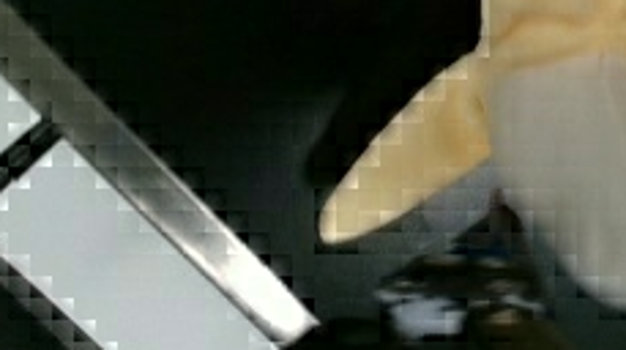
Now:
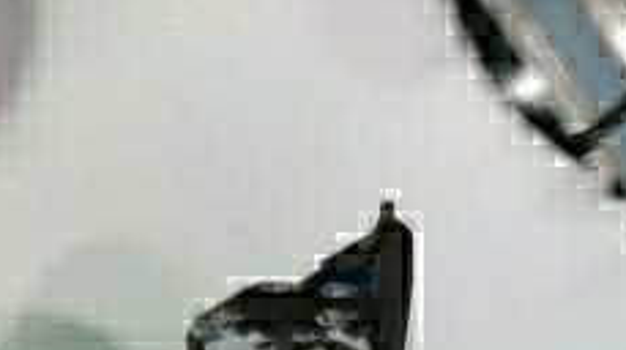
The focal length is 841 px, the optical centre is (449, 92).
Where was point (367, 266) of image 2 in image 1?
on the gripper
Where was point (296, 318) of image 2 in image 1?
on the gripper
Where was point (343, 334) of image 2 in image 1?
on the gripper
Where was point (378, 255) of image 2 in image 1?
on the gripper
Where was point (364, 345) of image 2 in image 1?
on the gripper
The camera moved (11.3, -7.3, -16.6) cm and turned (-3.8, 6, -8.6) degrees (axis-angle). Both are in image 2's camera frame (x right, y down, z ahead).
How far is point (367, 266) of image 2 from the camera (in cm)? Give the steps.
Match in image 1: it moves with the camera, so can't triangulate
Depth by eye ≈ 13.0 cm
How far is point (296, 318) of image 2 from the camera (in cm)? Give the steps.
Match in image 1: it moves with the camera, so can't triangulate
Depth by eye ≈ 11.9 cm
